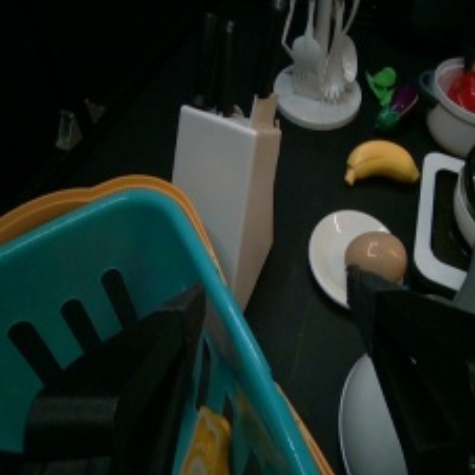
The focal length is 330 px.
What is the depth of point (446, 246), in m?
0.343
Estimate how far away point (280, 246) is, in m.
0.391
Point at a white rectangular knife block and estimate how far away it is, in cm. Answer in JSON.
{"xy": [225, 177], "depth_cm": 27.3}
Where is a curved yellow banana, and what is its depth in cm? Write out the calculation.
Position in the image: (381, 160)
Endpoints: (347, 162), (412, 160)
Span in pixels = sqrt((412 - 347)^2 + (162 - 160)^2) = 65 px
Real span: about 8.3 cm
Distance from the camera = focal length * real span / span in pixels = 330 * 8.3 / 65 = 42.1 cm
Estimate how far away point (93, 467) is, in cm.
6.8
